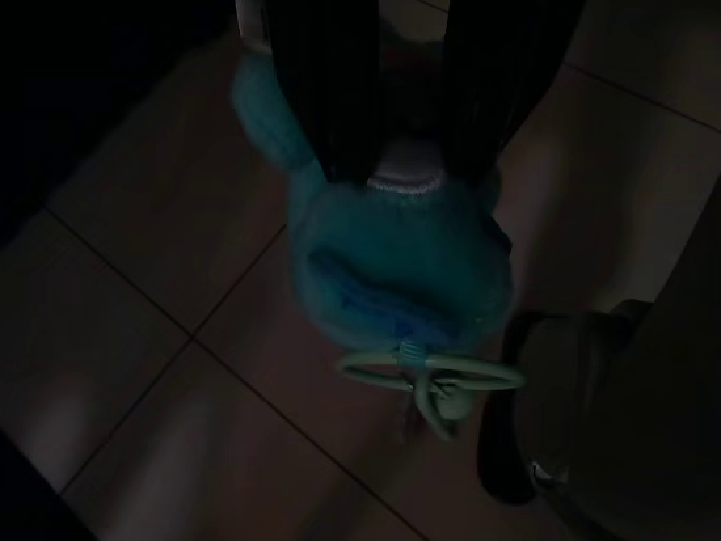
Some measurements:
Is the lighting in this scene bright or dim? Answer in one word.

Dim

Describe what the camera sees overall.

The scene is very dim, with a tiled floor crossed by dark grout lines. Two dark gripper jaws reach down from the top edge over a fuzzy teal object with a pale green looped piece at its lower end. Part of a dark object with a curved edge is visible on the right.

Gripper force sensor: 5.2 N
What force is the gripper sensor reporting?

5.2 N

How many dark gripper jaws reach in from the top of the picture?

Two

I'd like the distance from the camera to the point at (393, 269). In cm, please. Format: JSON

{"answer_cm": 9.6}

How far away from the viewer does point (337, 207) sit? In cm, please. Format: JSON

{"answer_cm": 9.5}

